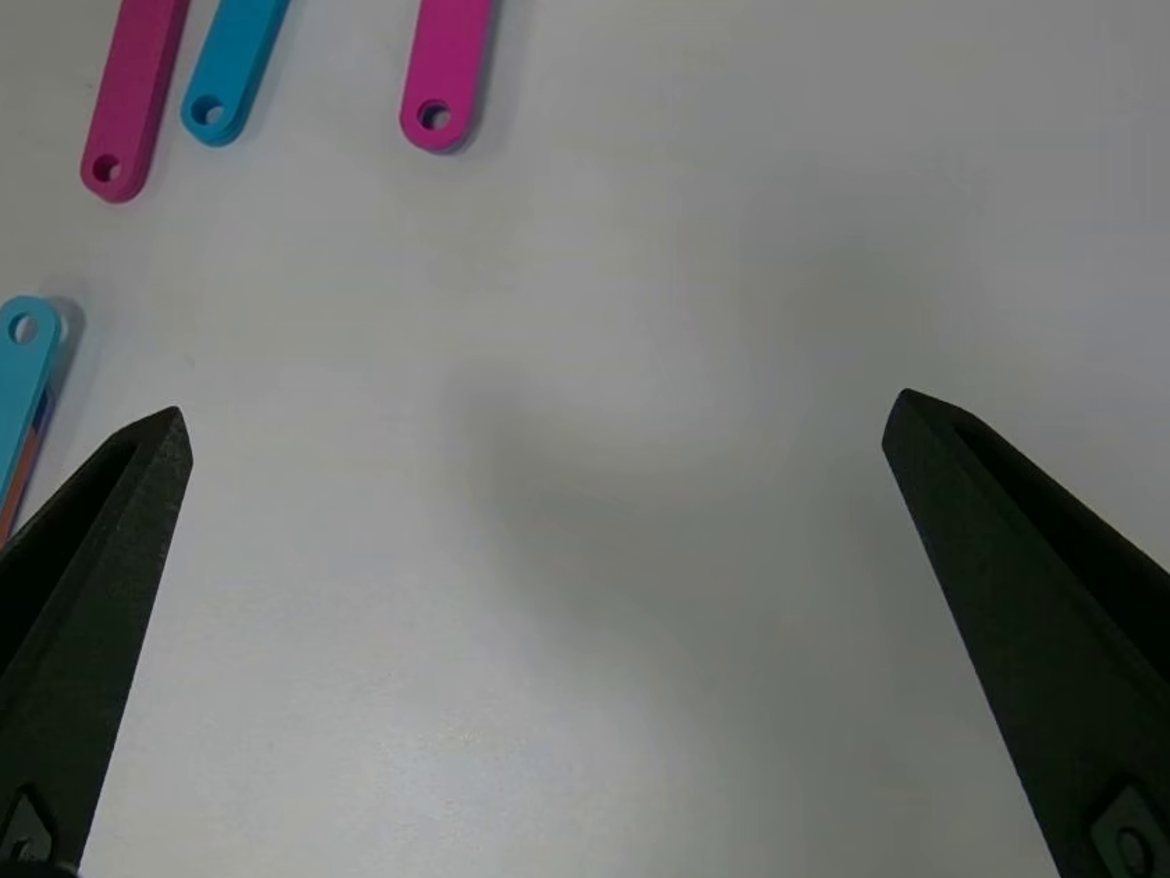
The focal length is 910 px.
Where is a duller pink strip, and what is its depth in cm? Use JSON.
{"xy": [452, 34], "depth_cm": 25.4}
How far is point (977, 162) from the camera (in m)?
0.24
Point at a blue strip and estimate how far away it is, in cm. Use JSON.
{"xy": [230, 86], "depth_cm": 26.7}
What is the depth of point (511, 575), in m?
0.24
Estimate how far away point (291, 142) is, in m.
0.27
